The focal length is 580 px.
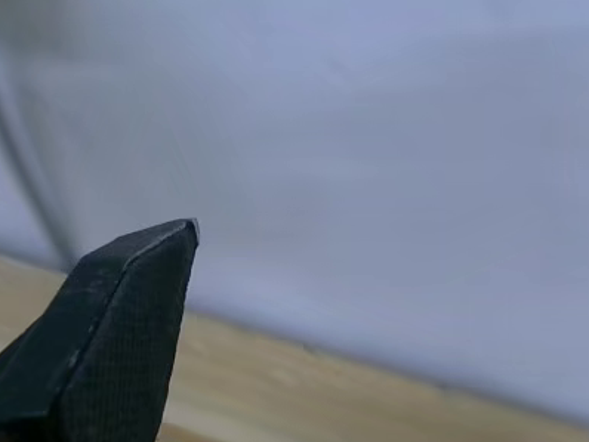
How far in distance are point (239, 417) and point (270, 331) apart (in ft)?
0.147

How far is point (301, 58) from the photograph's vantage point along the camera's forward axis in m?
0.200

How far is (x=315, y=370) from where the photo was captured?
0.868 ft

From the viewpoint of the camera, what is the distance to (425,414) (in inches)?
9.70

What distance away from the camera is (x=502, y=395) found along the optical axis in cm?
25.4

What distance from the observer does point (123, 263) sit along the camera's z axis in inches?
3.13

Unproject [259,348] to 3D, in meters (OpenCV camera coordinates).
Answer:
(-0.015, 0.058, 0.274)

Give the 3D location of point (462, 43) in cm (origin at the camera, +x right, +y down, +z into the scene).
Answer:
(5.1, -5.4, 17.2)

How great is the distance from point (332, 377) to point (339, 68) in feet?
0.449

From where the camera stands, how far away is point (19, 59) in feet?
0.837

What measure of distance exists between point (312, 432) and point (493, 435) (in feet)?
0.241

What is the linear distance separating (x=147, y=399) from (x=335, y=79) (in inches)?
5.69

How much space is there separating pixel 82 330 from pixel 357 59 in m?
0.147

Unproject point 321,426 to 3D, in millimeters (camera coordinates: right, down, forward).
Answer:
(12, 84, 247)

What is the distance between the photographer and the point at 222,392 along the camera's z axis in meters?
0.261

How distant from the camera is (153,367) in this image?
8.3 cm

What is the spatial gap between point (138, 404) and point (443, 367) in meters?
0.215

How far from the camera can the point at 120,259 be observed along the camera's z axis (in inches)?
3.18
